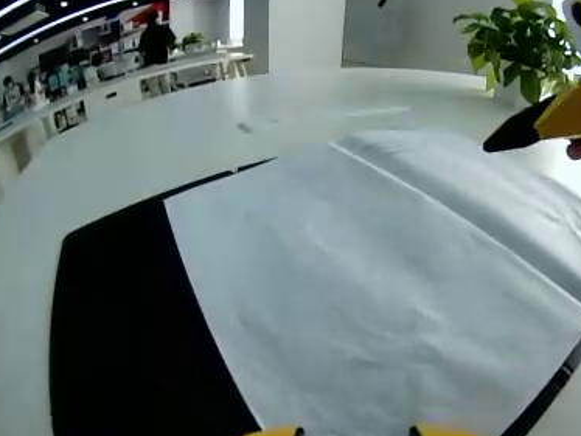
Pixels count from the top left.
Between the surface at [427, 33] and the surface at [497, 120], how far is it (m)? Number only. 2.545
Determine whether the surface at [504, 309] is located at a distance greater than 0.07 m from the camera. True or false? true
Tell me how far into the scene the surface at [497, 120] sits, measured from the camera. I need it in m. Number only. 0.531
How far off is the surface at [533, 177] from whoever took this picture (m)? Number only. 0.282
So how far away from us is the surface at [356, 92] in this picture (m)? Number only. 0.660
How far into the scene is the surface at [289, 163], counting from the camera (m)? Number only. 0.318
